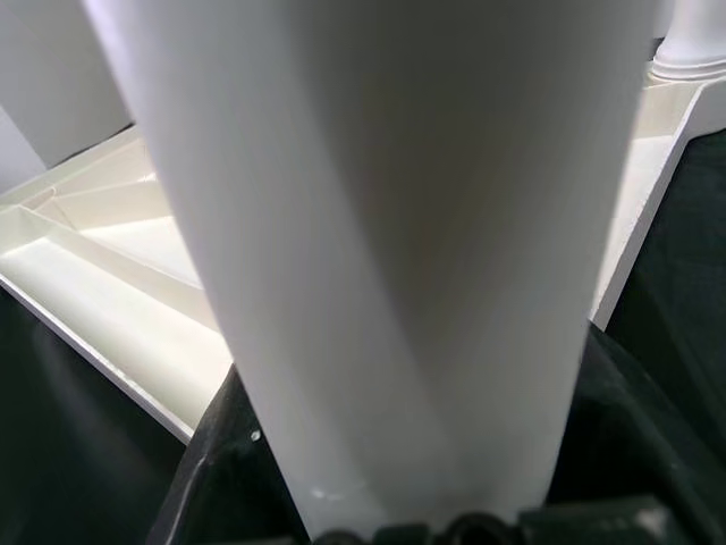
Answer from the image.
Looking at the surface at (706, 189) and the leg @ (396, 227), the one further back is the surface at (706, 189).
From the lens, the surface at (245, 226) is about two inches away.
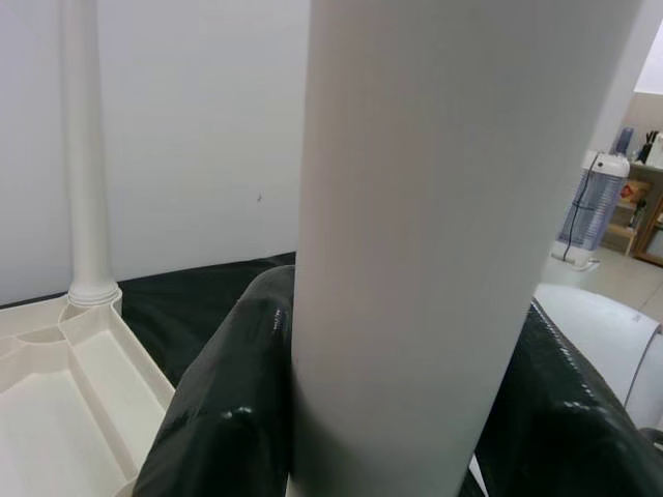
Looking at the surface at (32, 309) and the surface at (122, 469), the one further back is the surface at (32, 309).
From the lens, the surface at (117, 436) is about thirteen inches away.
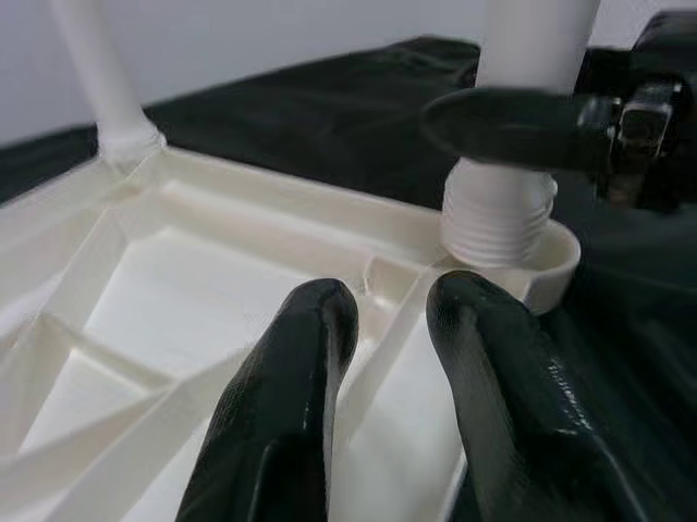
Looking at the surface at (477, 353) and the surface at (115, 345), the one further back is the surface at (115, 345).
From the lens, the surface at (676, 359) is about nine inches away.
